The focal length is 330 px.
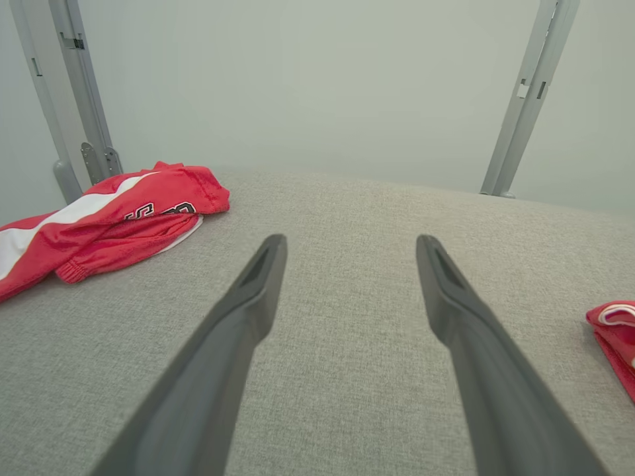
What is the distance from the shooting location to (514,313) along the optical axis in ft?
0.829

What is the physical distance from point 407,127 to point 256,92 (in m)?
0.353

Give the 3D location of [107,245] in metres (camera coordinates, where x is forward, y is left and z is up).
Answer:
(0.290, 0.182, -0.006)

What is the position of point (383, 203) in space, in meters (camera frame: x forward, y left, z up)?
(0.400, -0.084, 0.043)

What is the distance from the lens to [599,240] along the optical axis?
354 millimetres

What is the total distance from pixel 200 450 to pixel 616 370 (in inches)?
11.10

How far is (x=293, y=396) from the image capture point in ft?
0.666

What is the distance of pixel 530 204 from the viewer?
0.447 metres

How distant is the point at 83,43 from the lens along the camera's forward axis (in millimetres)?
733

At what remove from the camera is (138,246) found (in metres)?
0.294

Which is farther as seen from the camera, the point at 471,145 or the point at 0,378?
the point at 471,145

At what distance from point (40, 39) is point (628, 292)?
1.047 metres

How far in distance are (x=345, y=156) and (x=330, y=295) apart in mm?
574

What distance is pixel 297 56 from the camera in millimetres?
680

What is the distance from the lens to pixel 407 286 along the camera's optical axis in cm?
27.5

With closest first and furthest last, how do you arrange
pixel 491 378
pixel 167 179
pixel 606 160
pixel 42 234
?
pixel 491 378
pixel 42 234
pixel 167 179
pixel 606 160

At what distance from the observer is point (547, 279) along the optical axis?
285 millimetres

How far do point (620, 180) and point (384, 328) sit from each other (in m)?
0.829

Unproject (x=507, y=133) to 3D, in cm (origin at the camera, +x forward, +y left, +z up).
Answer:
(69.0, -42.8, 23.7)

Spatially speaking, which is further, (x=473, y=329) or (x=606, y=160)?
(x=606, y=160)

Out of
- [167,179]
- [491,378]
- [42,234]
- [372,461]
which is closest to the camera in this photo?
[491,378]

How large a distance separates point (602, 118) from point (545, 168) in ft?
0.489

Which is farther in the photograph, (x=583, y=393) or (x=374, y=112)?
(x=374, y=112)
